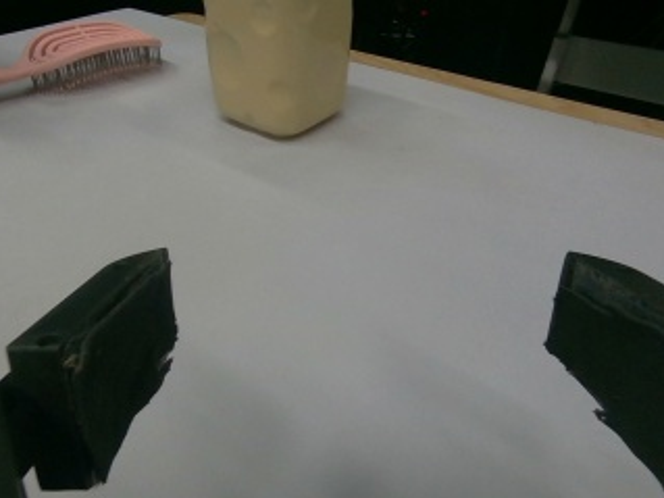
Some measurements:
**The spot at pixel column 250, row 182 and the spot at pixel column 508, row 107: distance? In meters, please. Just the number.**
0.243

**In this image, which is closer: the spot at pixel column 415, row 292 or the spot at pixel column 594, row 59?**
spot at pixel column 415, row 292

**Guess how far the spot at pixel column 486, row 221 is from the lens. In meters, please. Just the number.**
0.258

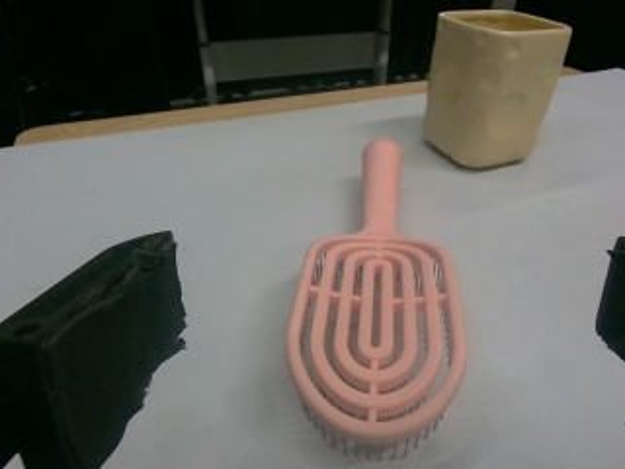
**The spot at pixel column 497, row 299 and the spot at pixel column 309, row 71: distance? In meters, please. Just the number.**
1.764

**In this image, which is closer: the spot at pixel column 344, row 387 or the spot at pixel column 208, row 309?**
spot at pixel column 344, row 387

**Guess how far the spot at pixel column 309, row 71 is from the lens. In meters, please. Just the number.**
1.831

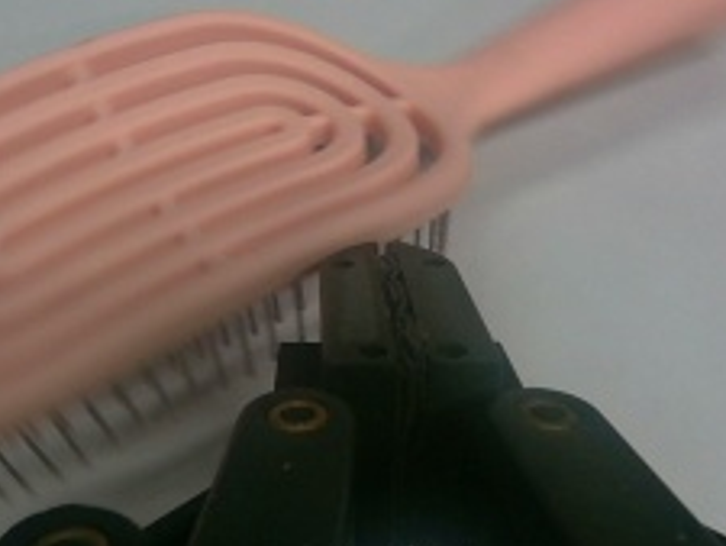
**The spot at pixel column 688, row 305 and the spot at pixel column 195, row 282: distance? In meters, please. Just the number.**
0.109

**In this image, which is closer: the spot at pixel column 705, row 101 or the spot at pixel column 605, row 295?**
spot at pixel column 605, row 295

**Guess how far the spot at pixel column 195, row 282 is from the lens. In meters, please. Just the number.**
0.113

